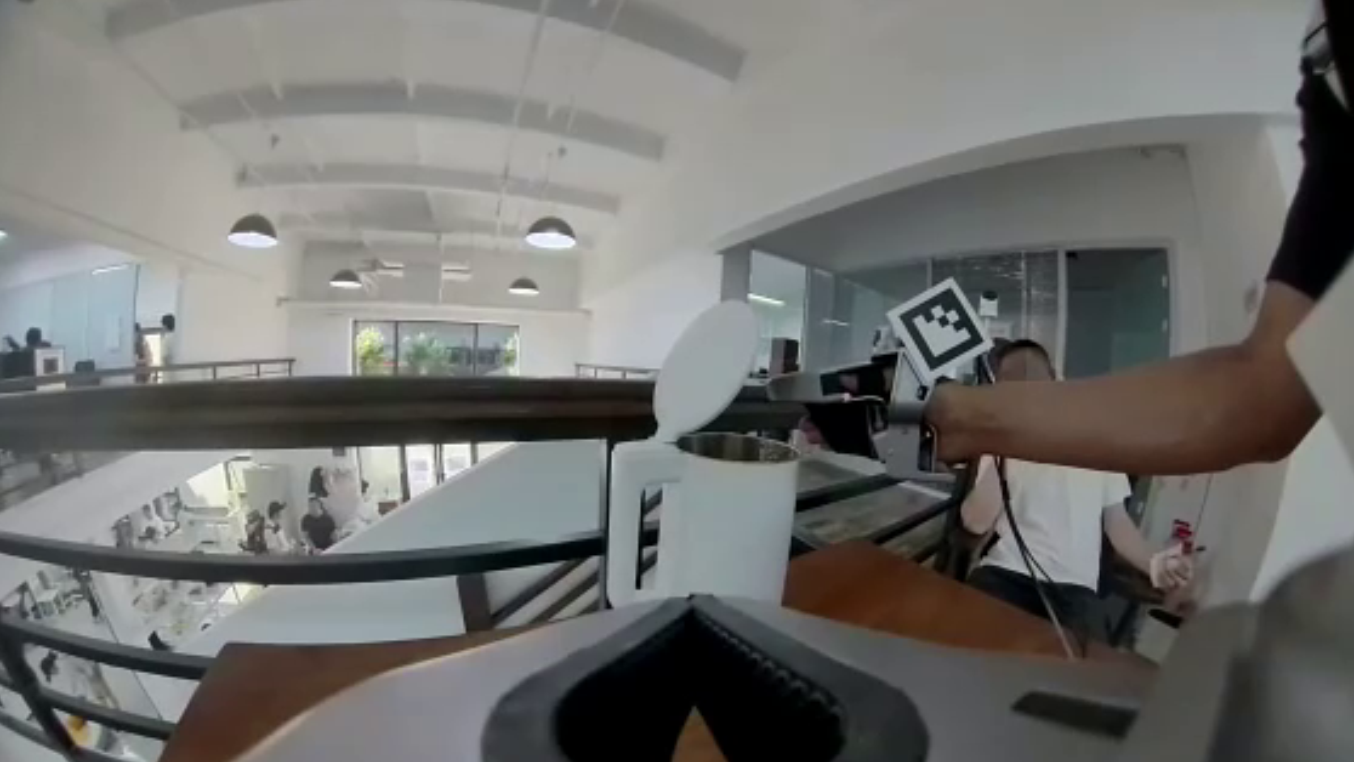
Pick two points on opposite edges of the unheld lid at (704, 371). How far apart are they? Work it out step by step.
Real size ≈ 14.0 cm
Edge pixels: (660, 437), (748, 306)
Apparent size = √((748 − 660)² + (437 − 306)²) = 158 px
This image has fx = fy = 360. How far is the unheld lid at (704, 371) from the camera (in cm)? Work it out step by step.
Depth = focal length × real size ÷ apparent size = 360 × 14.0 ÷ 158 = 31.9 cm
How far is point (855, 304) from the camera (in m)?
4.15
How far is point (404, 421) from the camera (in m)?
0.35
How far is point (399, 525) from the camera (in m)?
1.60
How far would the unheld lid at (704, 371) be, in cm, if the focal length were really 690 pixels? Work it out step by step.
Depth = focal length × real size ÷ apparent size = 690 × 14.0 ÷ 158 = 61.1 cm
